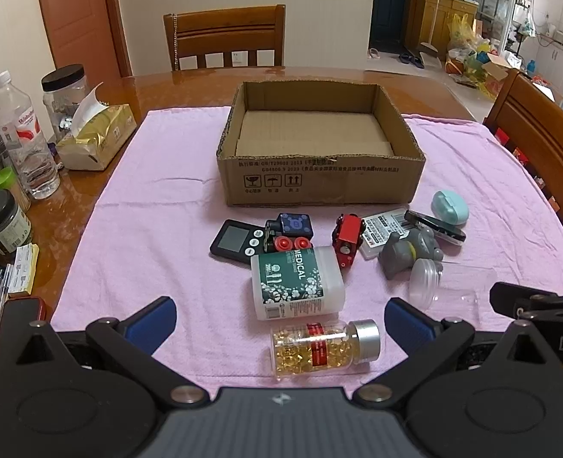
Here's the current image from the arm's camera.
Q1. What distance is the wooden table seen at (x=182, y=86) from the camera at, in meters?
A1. About 0.676 meters.

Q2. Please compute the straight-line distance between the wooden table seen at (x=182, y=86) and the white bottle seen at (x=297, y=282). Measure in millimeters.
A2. Somewhere around 601 millimeters.

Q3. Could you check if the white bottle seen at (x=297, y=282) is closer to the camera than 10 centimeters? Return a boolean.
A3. False

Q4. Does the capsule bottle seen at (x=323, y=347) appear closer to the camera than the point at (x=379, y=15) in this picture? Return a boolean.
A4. True

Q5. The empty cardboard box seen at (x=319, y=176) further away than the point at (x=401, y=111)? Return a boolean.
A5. False

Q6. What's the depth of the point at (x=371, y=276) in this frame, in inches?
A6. Estimated at 13.4 inches.

